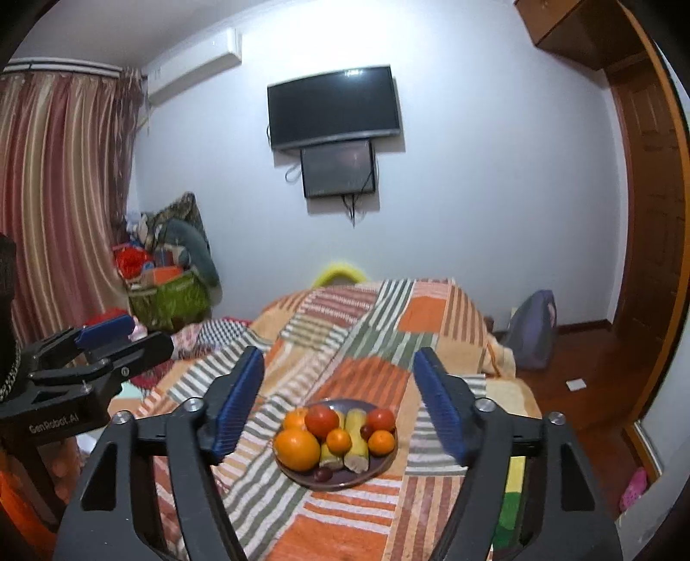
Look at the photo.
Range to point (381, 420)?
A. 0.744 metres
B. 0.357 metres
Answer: B
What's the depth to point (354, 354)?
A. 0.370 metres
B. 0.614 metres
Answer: B
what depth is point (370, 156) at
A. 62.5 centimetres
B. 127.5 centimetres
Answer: B
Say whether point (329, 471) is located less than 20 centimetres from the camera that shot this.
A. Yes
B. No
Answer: B
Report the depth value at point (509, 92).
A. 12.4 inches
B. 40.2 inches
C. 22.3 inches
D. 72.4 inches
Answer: B
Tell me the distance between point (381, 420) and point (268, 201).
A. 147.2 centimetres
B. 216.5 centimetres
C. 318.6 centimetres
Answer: A
